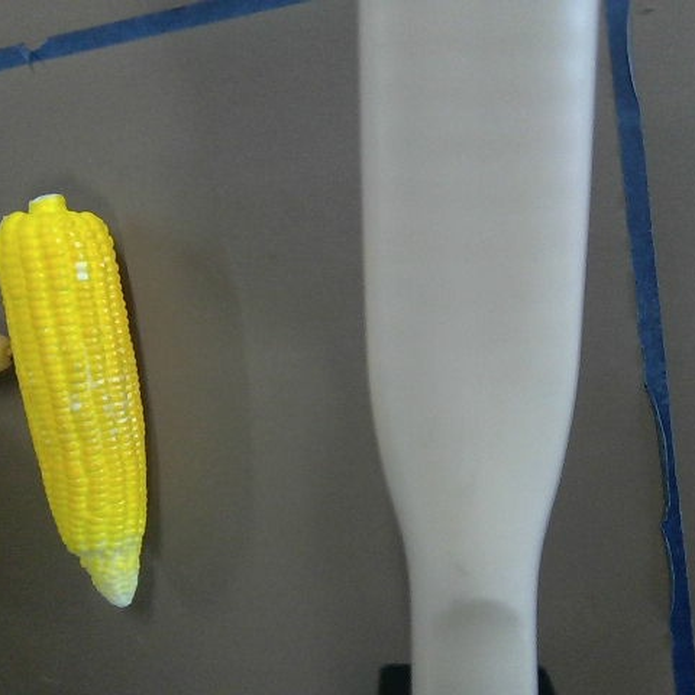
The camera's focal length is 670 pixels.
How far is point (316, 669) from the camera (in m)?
0.337
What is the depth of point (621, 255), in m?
0.290
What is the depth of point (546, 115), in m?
0.107
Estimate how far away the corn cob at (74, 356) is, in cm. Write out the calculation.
Real span ≈ 19.3 cm
Edge pixels: (42, 197), (124, 605)
Span in the image = sqrt((124 - 42)^2 + (605 - 197)^2) = 416 px
Distance from the camera = focal length * real span / span in the image = 670 * 19.3 / 416 = 31.1 cm
